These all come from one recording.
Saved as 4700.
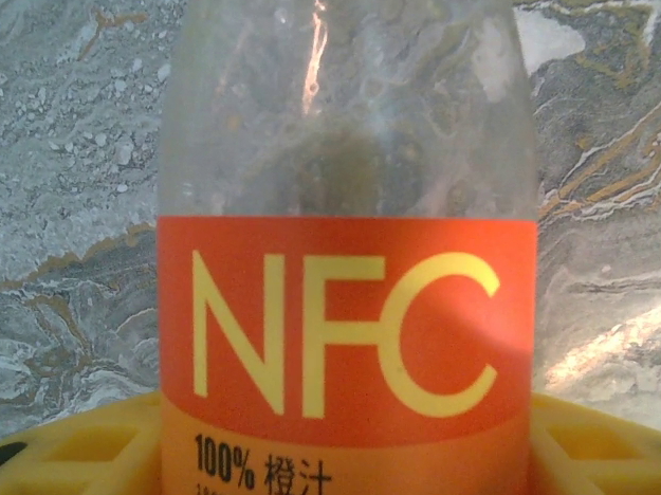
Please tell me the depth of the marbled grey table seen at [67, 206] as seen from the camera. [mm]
About 112mm
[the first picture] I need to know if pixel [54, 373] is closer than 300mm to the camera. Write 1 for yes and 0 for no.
1
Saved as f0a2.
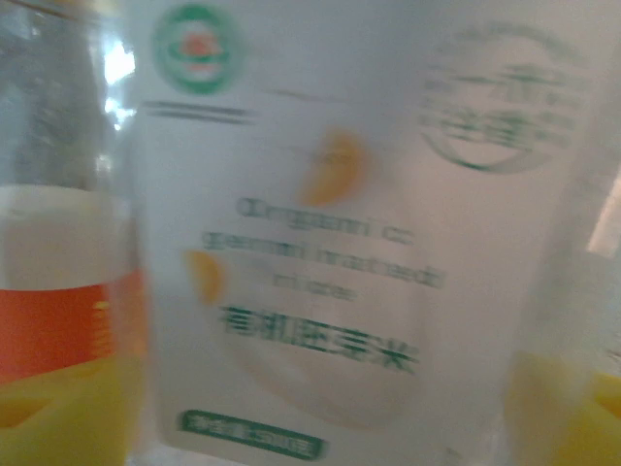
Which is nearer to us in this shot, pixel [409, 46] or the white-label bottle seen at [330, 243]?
Pixel [409, 46]
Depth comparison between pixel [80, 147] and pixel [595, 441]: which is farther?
Pixel [80, 147]
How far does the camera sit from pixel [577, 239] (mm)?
About 95mm
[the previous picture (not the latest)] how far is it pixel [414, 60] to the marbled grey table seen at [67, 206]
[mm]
About 97mm
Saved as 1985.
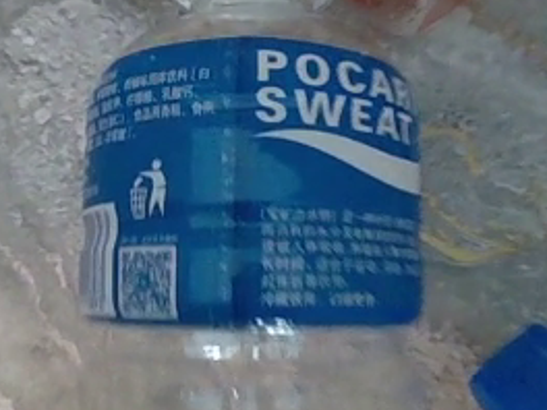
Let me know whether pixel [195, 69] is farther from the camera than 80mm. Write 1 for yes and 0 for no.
1
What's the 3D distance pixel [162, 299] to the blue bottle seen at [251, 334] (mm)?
About 15mm
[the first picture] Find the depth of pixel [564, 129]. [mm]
About 88mm
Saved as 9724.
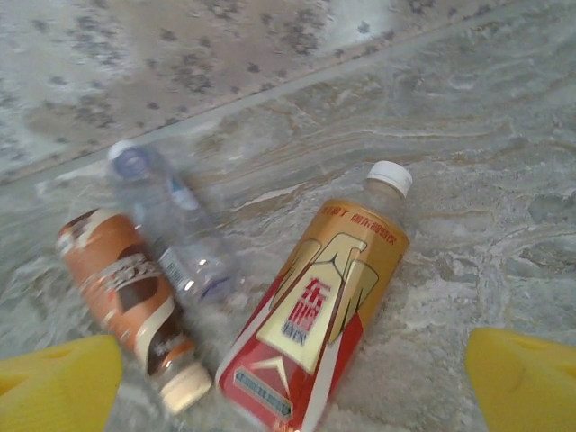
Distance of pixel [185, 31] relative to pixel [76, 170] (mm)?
About 201mm
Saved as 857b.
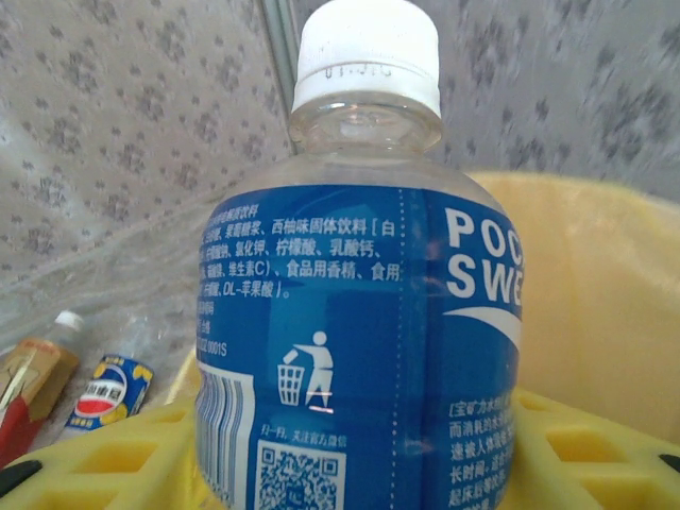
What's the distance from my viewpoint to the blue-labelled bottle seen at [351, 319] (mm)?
About 59mm
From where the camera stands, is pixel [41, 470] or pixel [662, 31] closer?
Pixel [41, 470]
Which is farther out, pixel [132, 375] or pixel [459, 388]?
Pixel [132, 375]
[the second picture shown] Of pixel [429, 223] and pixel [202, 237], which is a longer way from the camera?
Pixel [202, 237]
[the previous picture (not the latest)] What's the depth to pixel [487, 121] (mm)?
About 287mm
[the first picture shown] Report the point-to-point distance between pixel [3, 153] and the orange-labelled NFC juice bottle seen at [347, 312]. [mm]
About 116mm
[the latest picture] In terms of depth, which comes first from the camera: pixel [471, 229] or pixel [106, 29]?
Pixel [471, 229]
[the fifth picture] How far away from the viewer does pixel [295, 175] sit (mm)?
About 70mm
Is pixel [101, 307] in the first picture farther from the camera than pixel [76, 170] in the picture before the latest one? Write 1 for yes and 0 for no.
0
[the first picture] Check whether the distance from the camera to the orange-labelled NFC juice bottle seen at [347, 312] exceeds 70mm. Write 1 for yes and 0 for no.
0
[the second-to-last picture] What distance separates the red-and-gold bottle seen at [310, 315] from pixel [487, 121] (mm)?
About 220mm
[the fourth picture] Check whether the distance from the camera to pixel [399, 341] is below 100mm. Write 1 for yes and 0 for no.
0
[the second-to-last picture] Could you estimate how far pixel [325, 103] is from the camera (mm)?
About 337mm
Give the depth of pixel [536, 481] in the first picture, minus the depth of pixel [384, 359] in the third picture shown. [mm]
-126mm
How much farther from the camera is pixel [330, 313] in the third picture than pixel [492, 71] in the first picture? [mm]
38mm
